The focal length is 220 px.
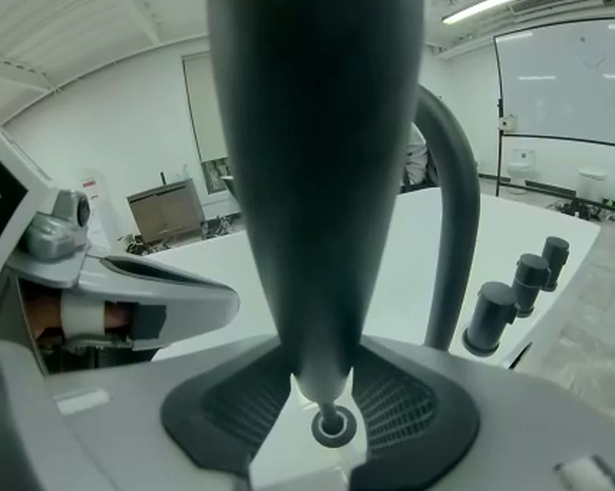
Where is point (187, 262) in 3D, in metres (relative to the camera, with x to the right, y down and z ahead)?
(-0.434, 0.065, 0.736)

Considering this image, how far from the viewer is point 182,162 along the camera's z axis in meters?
2.650

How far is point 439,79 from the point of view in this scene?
2868mm

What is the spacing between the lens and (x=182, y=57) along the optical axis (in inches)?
83.53

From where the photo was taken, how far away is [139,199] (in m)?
2.175

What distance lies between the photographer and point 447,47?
253.2 cm

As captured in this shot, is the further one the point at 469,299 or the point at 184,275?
the point at 469,299

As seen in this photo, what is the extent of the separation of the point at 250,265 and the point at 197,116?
2.864 metres

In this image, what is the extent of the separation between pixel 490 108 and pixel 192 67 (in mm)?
4636

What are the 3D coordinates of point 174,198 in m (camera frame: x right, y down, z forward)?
(-1.581, -0.536, 2.326)

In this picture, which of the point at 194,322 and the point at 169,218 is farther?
the point at 169,218

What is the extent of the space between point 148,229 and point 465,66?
557.5cm

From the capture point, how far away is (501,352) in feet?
1.631

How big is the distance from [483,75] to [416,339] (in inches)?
170.70

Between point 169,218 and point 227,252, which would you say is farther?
point 169,218

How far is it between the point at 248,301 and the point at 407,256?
2.273 ft

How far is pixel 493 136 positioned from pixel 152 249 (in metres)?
5.297

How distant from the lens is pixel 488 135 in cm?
269.5

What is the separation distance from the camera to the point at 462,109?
2.969 meters

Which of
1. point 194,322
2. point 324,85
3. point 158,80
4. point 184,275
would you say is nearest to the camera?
point 324,85

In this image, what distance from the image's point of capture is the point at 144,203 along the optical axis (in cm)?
221.1

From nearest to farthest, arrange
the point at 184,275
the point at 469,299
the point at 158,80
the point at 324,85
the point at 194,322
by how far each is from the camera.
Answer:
the point at 324,85 → the point at 194,322 → the point at 184,275 → the point at 469,299 → the point at 158,80

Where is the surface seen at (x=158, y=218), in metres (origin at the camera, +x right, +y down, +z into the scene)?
(-1.792, -0.302, 2.334)
